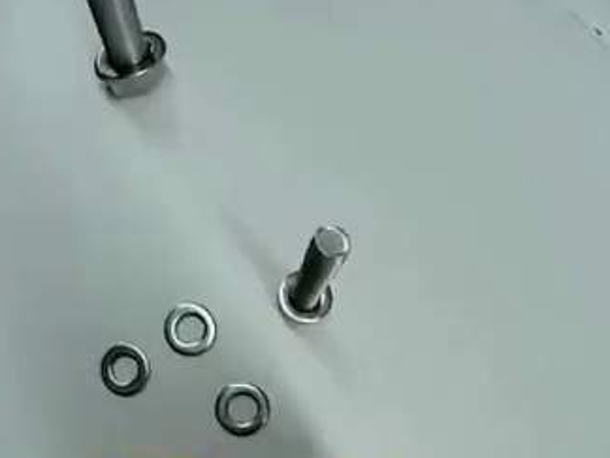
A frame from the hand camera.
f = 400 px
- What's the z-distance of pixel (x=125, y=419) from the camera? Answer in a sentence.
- That's 12.2cm.
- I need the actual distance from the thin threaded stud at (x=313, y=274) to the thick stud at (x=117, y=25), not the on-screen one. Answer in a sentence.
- They're about 13.6cm apart.
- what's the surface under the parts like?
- Plain, pale grey-white surface
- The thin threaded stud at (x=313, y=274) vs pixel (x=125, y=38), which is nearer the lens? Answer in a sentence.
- The thin threaded stud at (x=313, y=274) is the nearer one.
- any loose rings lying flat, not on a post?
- Yes, there are.
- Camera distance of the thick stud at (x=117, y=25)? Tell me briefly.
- About 14.3cm.
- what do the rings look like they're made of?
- They look like shiny metal.
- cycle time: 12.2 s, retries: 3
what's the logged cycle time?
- The cycle time is 12.2 s.
